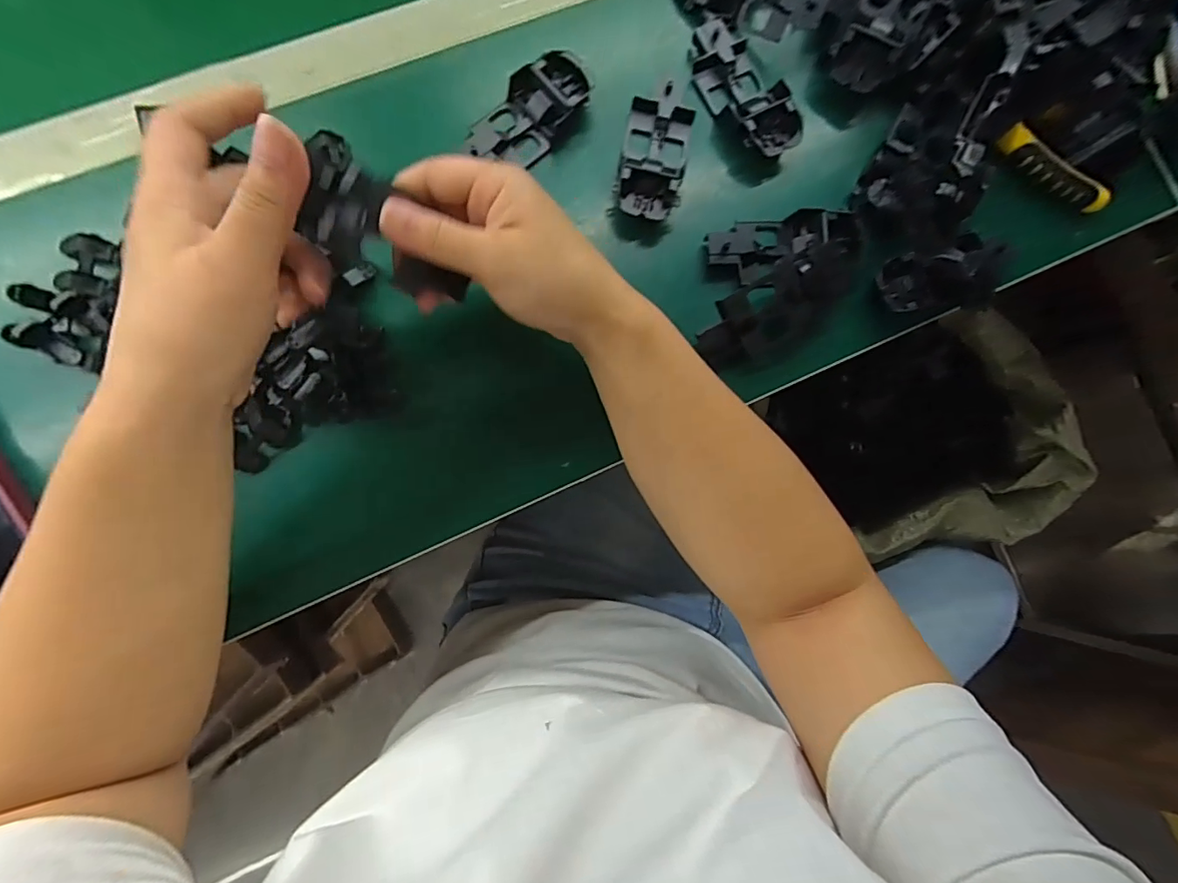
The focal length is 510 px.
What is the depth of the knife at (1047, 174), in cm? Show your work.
Edge pixels: (1004, 133), (1103, 209)
True size across the line of sight ≈ 8.5 cm
Apparent size = √((1103 − 1004)² + (209 − 133)²) = 125 px
Depth = focal length × true size ÷ apparent size = 510 × 8.5 ÷ 125 = 34.7 cm
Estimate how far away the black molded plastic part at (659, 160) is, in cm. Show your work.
Edge pixels: (671, 80), (640, 218)
True size across the line of sight ≈ 9.2 cm
Apparent size = √((671 − 640)² + (218 − 80)²) = 141 px
Depth = focal length × true size ÷ apparent size = 510 × 9.2 ÷ 141 = 33.3 cm
